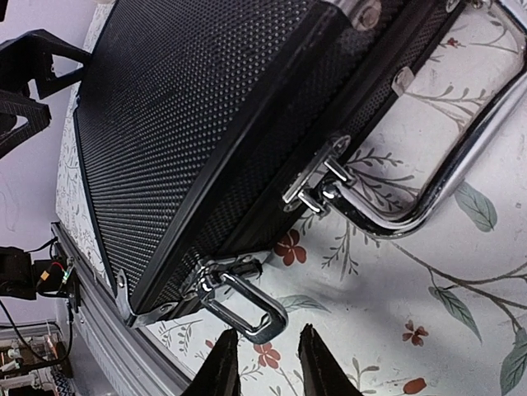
Does the end effector need a leftward or rightward shift to align with the handle @ (x=381, y=226)?
Right, that's it.
My hand camera: how far up or down to the handle @ (x=381, y=226) from my aim?
1.6 in up in the wrist view.
Say the depth of the handle @ (x=381, y=226).
That's 3.5 in.
